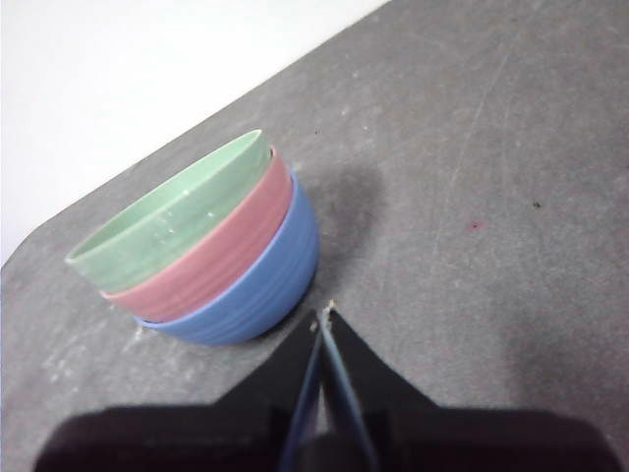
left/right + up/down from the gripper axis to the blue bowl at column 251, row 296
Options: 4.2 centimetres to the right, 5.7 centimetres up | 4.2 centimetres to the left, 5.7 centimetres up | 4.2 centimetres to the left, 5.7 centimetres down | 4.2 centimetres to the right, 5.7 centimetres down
4.2 centimetres to the left, 5.7 centimetres down
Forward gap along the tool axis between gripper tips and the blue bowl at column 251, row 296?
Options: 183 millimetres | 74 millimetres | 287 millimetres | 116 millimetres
116 millimetres
